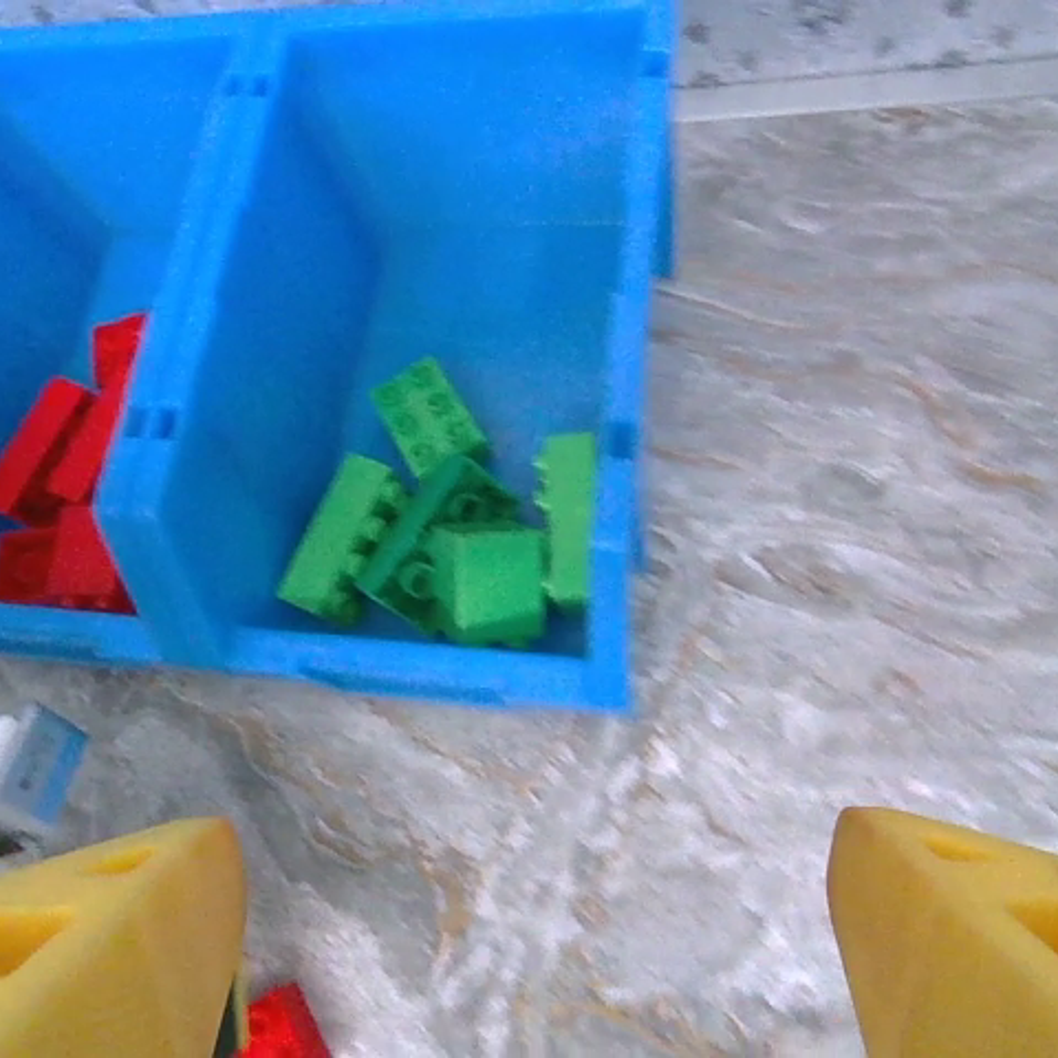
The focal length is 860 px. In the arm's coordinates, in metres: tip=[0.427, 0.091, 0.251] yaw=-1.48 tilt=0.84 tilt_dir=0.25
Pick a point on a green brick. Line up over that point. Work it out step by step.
Green brick: pixel (419, 406)
Where the gripper would land: (651, 872)
Error right in the image ≈ -0.080 m
Error up in the image ≈ 0.180 m
Image right, in the arm's axes = (cos(yaw), sin(yaw)) = (cos(-1.48), sin(-1.48)) = (0.091, -0.996)
Image up, in the arm's axes = (-sin(yaw), cos(yaw)) = (0.996, 0.091)
Move = error right × image right + error up × image up = -0.080 × (0.091, -0.996) + 0.180 × (0.996, 0.091) = (0.172, 0.096) m
Goal = tip + move = (0.427, 0.091) + (0.172, 0.096) = (0.599, 0.187) m
Length of the move = √(0.172² + 0.096²) = 0.197 m
Lined up before moving (within 0.02 m)? 0.197 ≥ 0.02, so no
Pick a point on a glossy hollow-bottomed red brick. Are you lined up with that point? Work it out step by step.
Glossy hollow-bottomed red brick: pixel (12, 490)
Where the gripper would land: (651, 872)
Error right in the image ≈ -0.255 m
Error up in the image ≈ 0.155 m
Image right, in the arm's axes = (cos(yaw), sin(yaw)) = (cos(-1.48), sin(-1.48)) = (0.091, -0.996)
Image up, in the arm's axes = (-sin(yaw), cos(yaw)) = (0.996, 0.091)
Move = error right × image right + error up × image up = -0.255 × (0.091, -0.996) + 0.155 × (0.996, 0.091) = (0.131, 0.268) m
Goal = tip + move = (0.427, 0.091) + (0.131, 0.268) = (0.558, 0.359) m
Length of the move = √(0.131² + 0.268²) = 0.298 m
Lined up (within 0.02 m)? 0.298 ≥ 0.02, so no
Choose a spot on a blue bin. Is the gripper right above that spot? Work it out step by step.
Blue bin: pixel (336, 197)
Where the gripper would land: (651, 872)
Error right in the image ≈ -0.108 m
Error up in the image ≈ 0.263 m
Image right, in the arm's axes = (cos(yaw), sin(yaw)) = (cos(-1.48), sin(-1.48)) = (0.091, -0.996)
Image up, in the arm's axes = (-sin(yaw), cos(yaw)) = (0.996, 0.091)
Move = error right × image right + error up × image up = -0.108 × (0.091, -0.996) + 0.263 × (0.996, 0.091) = (0.252, 0.132) m
Goal = tip + move = (0.427, 0.091) + (0.252, 0.132) = (0.679, 0.223) m
Length of the move = √(0.252² + 0.132²) = 0.284 m
Lined up (within 0.02 m)? 0.284 ≥ 0.02, so no
